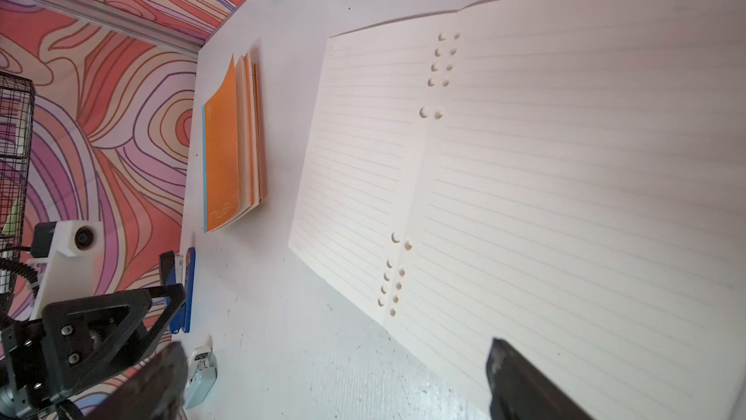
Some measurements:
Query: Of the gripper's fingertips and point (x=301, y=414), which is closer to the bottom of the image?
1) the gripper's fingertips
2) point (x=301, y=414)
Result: 2
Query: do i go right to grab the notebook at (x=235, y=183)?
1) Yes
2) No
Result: 2
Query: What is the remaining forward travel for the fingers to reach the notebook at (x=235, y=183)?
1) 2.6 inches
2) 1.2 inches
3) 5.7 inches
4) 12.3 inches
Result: 4
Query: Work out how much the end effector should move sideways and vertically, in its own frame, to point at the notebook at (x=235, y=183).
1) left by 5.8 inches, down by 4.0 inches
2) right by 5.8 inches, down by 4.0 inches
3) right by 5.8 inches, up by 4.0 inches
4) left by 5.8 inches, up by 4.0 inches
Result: 1
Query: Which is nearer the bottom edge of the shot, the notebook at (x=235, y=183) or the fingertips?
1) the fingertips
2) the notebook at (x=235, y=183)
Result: 1
